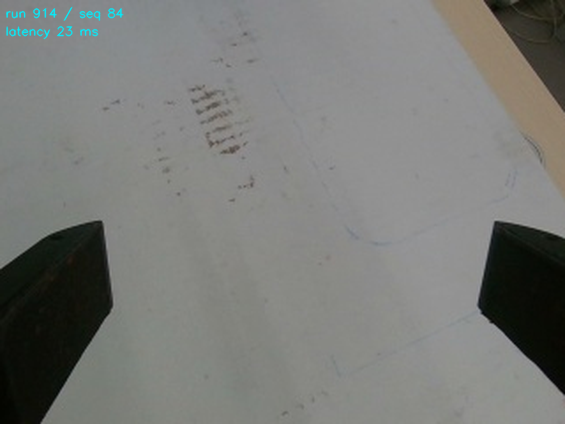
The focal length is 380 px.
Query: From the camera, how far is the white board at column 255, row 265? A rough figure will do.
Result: The distance between the lens and the white board at column 255, row 265 is 28 cm.
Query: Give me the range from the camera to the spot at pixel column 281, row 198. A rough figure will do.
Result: The distance between the lens and the spot at pixel column 281, row 198 is 31 cm.
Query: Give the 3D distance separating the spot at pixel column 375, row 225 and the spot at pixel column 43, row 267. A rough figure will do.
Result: The spot at pixel column 43, row 267 lies at a distance from the spot at pixel column 375, row 225 of about 27 cm.
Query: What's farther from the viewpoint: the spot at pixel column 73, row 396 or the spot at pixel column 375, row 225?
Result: Between the spot at pixel column 73, row 396 and the spot at pixel column 375, row 225, the object deeper in the scene is the spot at pixel column 375, row 225.
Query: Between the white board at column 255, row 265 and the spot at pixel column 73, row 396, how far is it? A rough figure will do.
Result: Going straight from the spot at pixel column 73, row 396 to the white board at column 255, row 265 covers 15 cm.
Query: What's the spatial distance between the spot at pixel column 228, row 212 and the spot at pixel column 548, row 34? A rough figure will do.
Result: The estimated distance from the spot at pixel column 548, row 34 to the spot at pixel column 228, row 212 is 164 cm.
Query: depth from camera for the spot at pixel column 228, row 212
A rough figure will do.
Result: The spot at pixel column 228, row 212 has a depth from the camera of 29 cm.
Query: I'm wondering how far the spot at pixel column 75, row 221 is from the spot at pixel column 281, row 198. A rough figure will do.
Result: distance from the spot at pixel column 281, row 198 to the spot at pixel column 75, row 221 is roughly 16 cm
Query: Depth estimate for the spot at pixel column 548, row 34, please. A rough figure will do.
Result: The camera is separated from the spot at pixel column 548, row 34 by 144 cm.
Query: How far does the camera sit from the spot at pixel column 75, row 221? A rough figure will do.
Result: The camera sees the spot at pixel column 75, row 221 at a depth of 27 cm.
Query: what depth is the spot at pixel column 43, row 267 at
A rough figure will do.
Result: The spot at pixel column 43, row 267 lies at roughly 7 cm from the camera.
